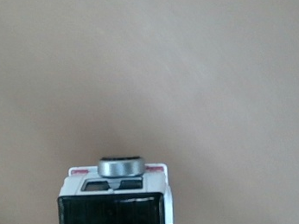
Prompt: What's the camera's distance to the surface at (126, 26)?
A) 8.1 centimeters
B) 33.3 centimeters
C) 20.8 centimeters
D) 12.9 centimeters
Response: B

Prompt: Estimate depth: the surface at (2, 166).
A) 34.1 centimeters
B) 122.6 centimeters
C) 52.2 centimeters
D) 80.0 centimeters
Response: A

Prompt: The surface at (29, 3) to the surface at (137, 116), how far?
A) 21.8 centimeters
B) 15.2 centimeters
C) 44.5 centimeters
D) 31.1 centimeters
Response: B

Prompt: Estimate the camera's range to the surface at (137, 116).
A) 33.7 centimeters
B) 15.3 centimeters
C) 10.3 centimeters
D) 22.7 centimeters
Response: A

Prompt: what is distance of the surface at (134, 40) to the camera
A) 33.3 centimeters
B) 16.2 centimeters
C) 68.8 centimeters
Response: A

Prompt: Can you tell how far the surface at (94, 111) is from the camera?
A) 33.7 centimeters
B) 53.9 centimeters
Response: A

